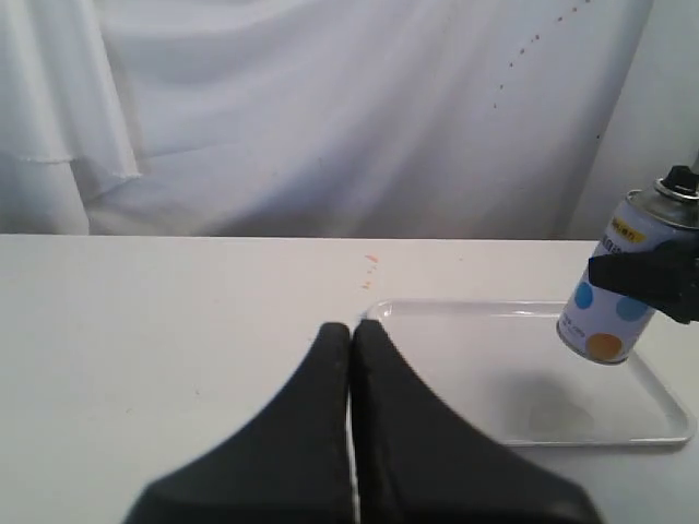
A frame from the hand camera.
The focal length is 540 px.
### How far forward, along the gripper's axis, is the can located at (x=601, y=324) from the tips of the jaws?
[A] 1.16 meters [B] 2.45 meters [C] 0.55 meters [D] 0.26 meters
D

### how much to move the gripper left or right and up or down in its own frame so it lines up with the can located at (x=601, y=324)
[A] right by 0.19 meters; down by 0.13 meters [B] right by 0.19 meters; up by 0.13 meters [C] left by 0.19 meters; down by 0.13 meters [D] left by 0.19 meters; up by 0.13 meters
A

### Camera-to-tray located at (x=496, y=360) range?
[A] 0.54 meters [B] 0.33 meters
A

